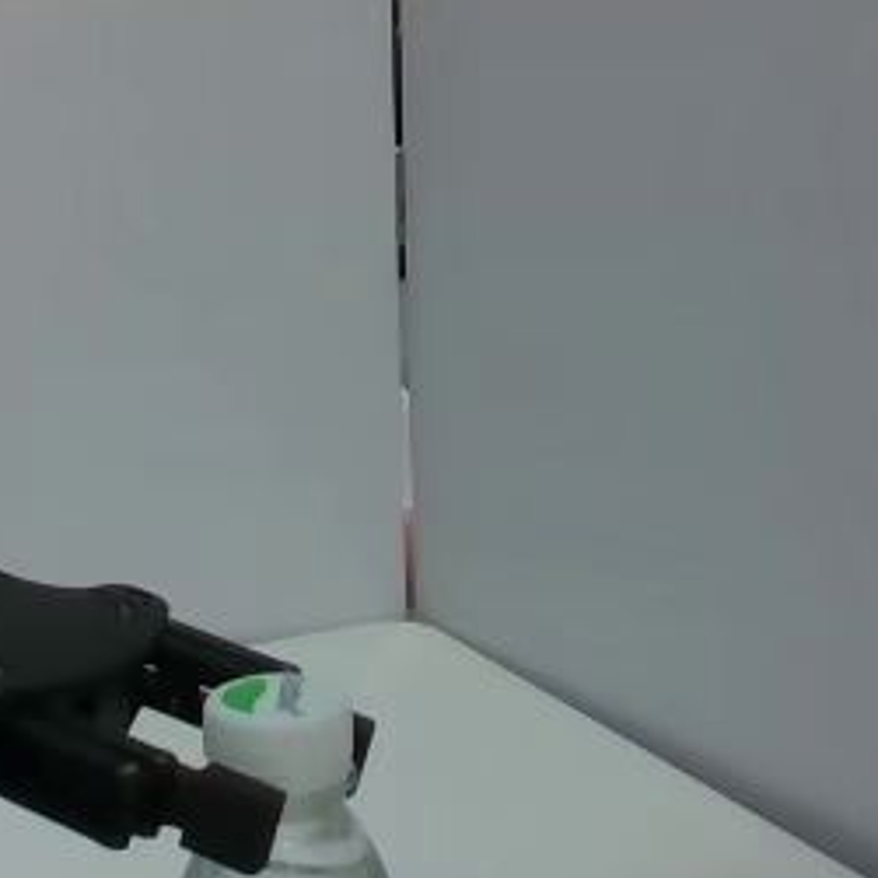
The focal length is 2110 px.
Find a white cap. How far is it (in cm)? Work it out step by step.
Pixel: (281, 729)
Opposite edges: (204, 734), (351, 734)
Apparent size = 351 - 204 = 147 px
Actual size ≈ 3.1 cm
Distance from the camera = focal length × actual size / apparent size = 2110 × 3.1 / 147 = 44.5 cm
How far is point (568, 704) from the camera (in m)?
0.934
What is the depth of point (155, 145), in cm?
92.9
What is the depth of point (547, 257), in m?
0.886
